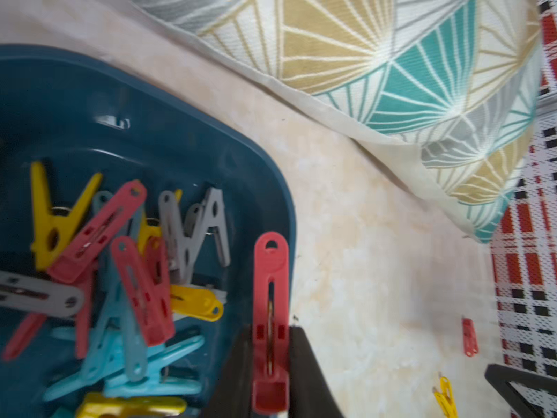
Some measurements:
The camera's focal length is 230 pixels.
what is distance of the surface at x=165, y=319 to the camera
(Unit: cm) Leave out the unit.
12.5

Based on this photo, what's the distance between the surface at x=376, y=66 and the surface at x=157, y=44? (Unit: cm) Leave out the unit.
16.4

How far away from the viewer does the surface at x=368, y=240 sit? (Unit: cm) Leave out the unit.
30.5

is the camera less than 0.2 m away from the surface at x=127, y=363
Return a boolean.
True

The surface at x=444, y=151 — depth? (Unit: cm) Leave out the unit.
22.1

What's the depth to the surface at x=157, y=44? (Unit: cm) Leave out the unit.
18.1

